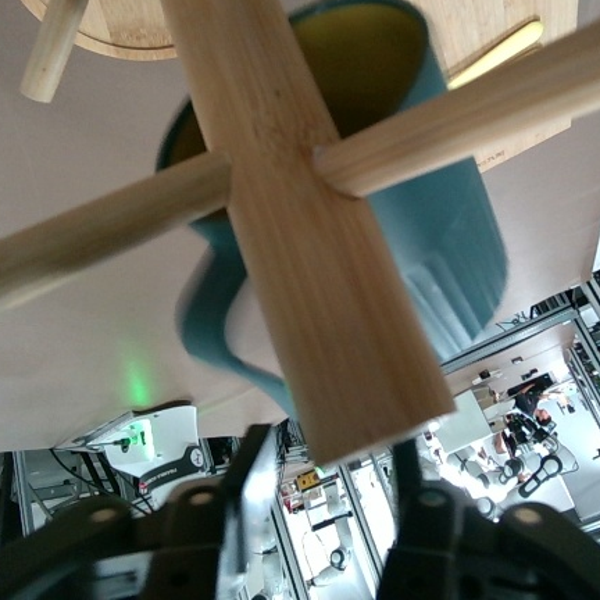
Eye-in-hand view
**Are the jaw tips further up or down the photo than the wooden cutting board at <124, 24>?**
down

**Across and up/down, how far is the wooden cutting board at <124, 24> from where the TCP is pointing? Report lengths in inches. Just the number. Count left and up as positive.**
[+5.2, +7.7]

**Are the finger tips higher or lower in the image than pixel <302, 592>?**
higher

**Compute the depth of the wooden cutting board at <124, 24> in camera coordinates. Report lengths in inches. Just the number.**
12.4

